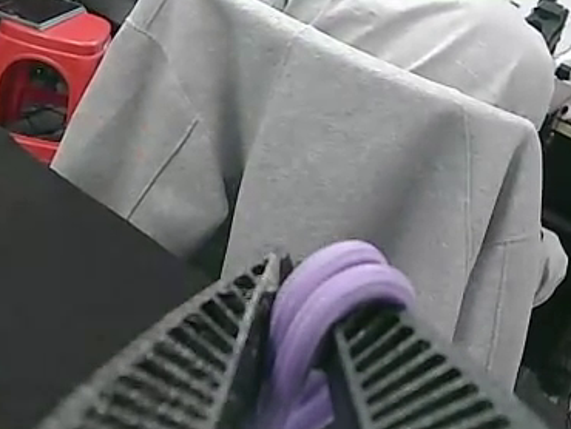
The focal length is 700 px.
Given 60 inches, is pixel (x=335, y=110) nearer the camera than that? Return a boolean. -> True
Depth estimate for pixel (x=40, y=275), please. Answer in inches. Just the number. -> 25.6
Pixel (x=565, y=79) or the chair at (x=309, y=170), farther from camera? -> pixel (x=565, y=79)
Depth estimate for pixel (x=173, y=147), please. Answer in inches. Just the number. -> 35.1
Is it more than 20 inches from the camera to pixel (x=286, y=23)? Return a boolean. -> True
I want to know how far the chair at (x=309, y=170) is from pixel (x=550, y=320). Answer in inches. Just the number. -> 53.9
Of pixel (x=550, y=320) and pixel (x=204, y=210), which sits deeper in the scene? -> pixel (x=550, y=320)
